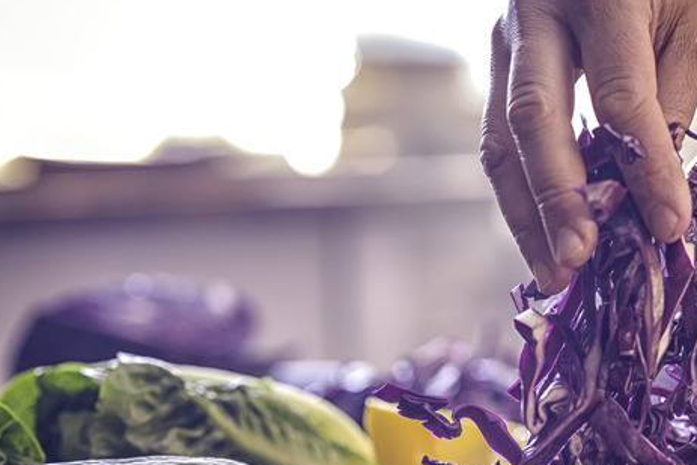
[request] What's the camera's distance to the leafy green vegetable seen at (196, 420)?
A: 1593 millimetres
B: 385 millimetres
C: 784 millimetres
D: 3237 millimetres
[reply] C: 784 millimetres
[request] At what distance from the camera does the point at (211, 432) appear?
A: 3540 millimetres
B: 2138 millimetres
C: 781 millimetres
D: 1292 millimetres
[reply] C: 781 millimetres
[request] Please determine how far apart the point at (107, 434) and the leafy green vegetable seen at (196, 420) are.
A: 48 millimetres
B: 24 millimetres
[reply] A: 48 millimetres
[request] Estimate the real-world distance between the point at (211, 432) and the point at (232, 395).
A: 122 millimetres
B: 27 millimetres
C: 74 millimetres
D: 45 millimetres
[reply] B: 27 millimetres
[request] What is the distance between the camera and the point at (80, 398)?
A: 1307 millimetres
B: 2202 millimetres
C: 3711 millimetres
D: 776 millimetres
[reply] D: 776 millimetres
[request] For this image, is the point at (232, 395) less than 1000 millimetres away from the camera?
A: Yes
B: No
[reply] A: Yes
